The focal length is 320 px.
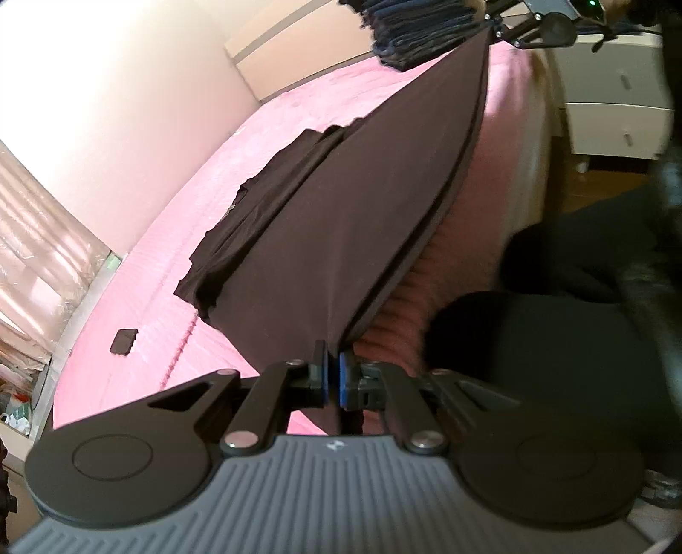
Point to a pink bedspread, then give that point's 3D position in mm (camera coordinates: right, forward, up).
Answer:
[179, 264], at (-402, 736, 33)

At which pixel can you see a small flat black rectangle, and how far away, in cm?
(124, 341), 68.7 cm

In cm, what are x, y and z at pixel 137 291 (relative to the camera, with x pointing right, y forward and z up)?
(-61.9, 84.5, -4.1)

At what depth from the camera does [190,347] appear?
479 millimetres

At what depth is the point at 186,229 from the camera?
0.885 metres

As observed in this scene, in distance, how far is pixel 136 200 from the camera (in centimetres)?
121.8

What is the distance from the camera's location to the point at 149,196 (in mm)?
1265

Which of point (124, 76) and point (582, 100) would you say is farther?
point (124, 76)

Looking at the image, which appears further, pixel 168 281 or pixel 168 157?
pixel 168 157

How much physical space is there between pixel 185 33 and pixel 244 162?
1.046 m

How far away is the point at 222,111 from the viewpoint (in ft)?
4.810

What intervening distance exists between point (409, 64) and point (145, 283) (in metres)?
1.022

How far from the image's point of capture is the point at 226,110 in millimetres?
1483

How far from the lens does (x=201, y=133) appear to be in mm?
1400

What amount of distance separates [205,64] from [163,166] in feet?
2.039

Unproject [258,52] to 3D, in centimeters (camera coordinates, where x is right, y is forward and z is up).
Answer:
(-42.3, 134.9, 120.4)

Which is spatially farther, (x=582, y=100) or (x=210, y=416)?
(x=582, y=100)

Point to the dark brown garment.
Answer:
(341,204)

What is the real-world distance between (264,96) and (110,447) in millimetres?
1961

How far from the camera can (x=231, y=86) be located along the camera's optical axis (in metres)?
1.456
